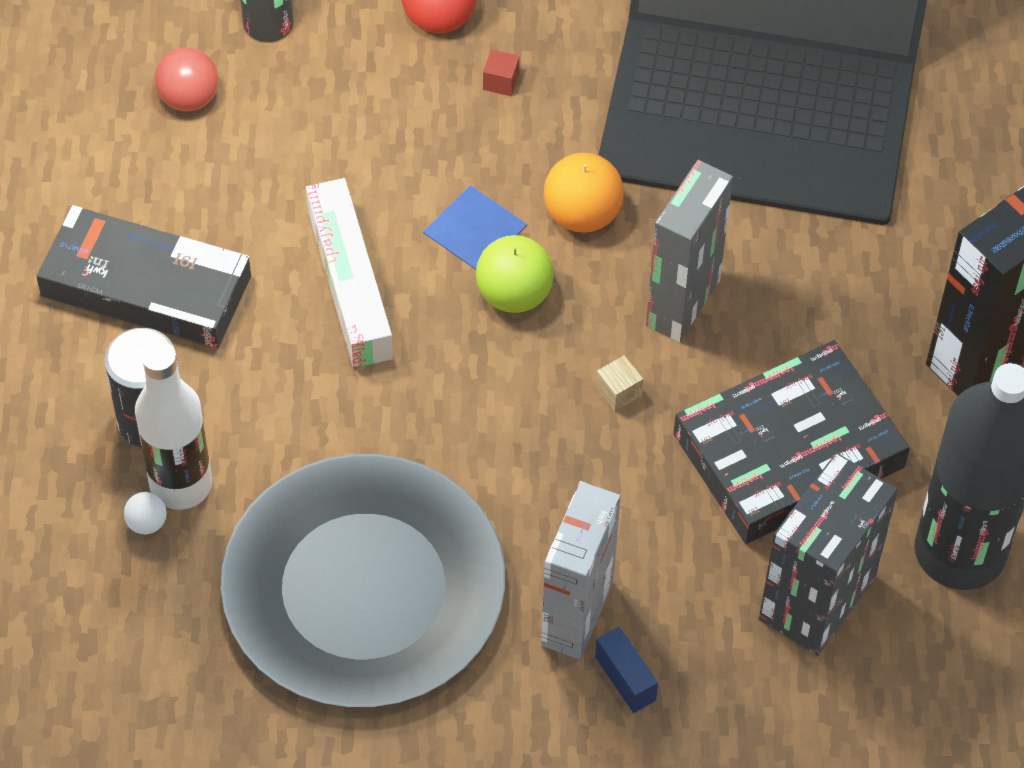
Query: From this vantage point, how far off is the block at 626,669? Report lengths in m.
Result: about 2.69 metres
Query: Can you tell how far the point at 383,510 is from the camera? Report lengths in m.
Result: about 2.81 metres
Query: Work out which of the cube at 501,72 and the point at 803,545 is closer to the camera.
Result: the point at 803,545
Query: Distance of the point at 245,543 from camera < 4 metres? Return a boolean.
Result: true
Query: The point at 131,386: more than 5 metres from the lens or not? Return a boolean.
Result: false
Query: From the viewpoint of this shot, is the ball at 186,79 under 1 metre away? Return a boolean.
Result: false
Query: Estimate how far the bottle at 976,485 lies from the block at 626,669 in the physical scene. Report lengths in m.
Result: about 0.36 metres
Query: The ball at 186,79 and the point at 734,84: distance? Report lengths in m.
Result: about 0.56 metres
